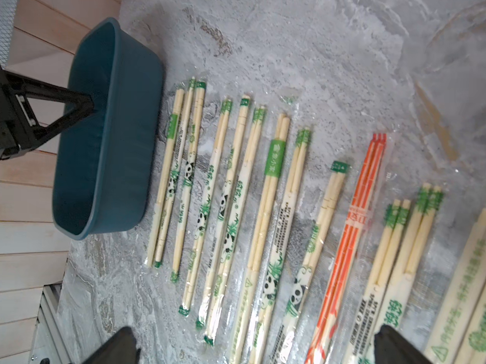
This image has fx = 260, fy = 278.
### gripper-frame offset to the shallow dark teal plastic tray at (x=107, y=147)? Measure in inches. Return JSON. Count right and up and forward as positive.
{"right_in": -6.3, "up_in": 0.4, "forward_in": 7.8}

